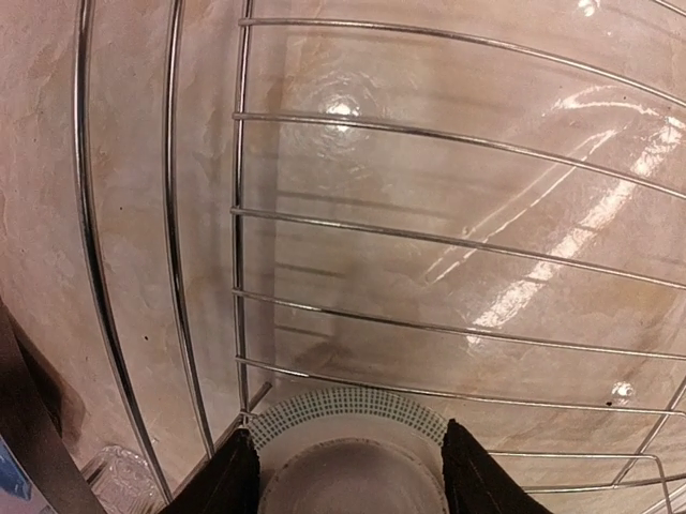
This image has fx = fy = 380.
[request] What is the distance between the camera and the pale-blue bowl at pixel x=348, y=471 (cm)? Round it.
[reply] Roughly 8 centimeters.
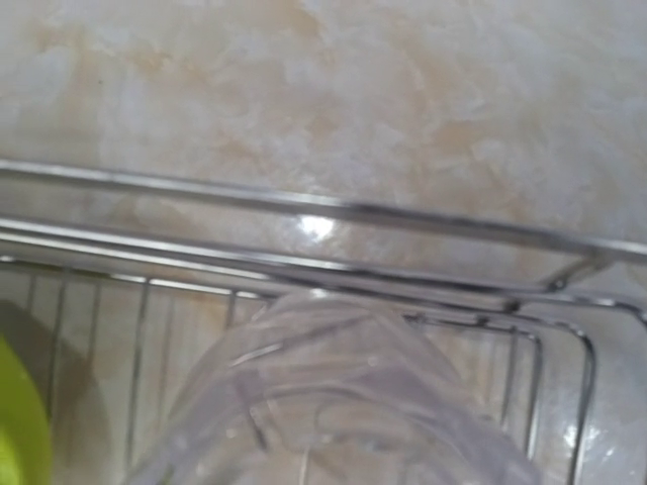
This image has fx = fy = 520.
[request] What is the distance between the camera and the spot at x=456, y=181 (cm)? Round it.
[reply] Roughly 19 centimeters.
